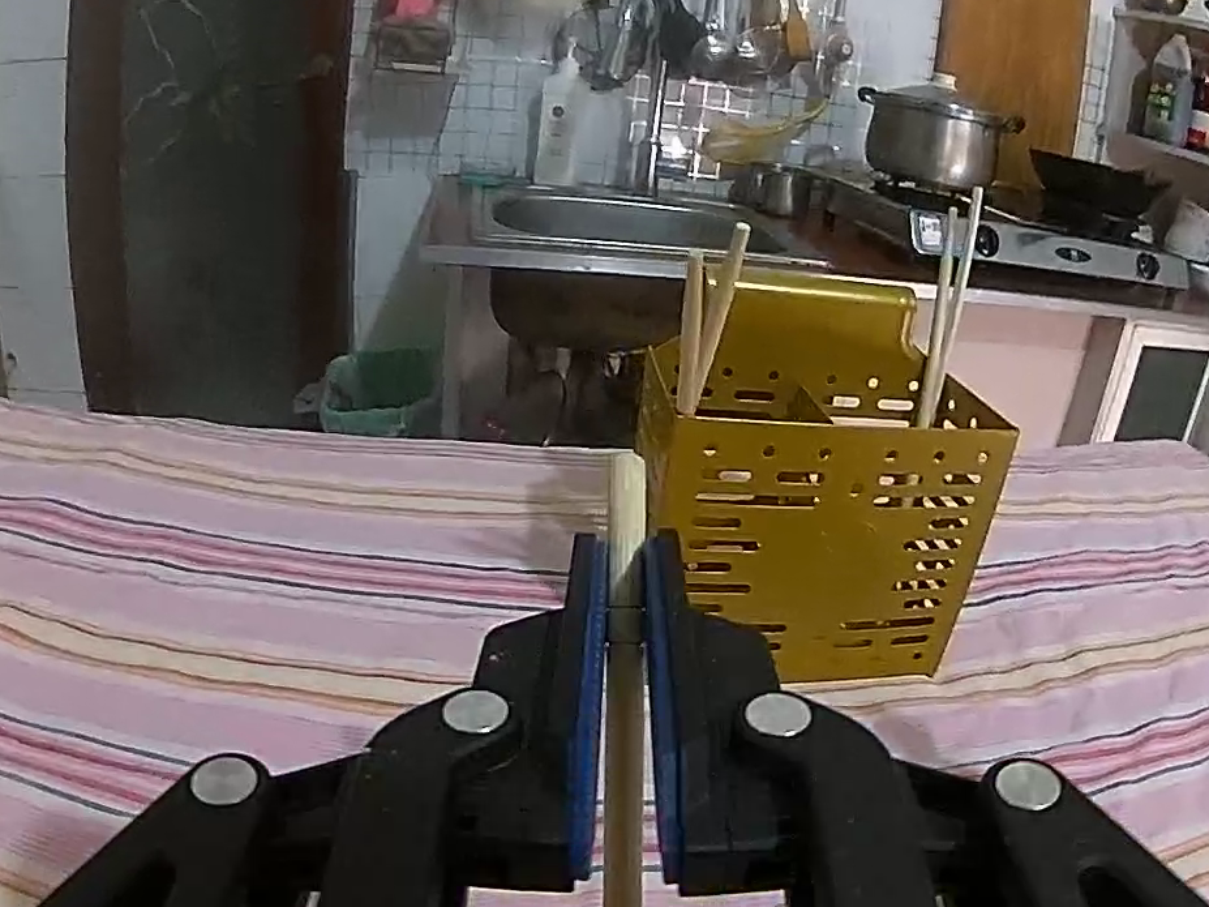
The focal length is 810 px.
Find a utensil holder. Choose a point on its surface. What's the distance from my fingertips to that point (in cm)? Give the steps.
Where the fingertips would meet: at (621, 570), depth ≈ 13.1 cm
Utensil holder: at (830, 527), depth ≈ 31.3 cm
Ahead = object depth − fingertip depth = 31.3 − 13.1 = 18.2 cm
Right of the fingertips ≈ 8.3 cm
Down from the fingertips ≈ 3.3 cm
Straight-line distance = √(ahead² + right² + down²) = √(18.2² + 8.3² + 3.3²) = 20.3 cm
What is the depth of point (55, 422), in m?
0.434
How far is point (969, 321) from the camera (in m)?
1.246
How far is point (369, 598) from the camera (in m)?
0.353
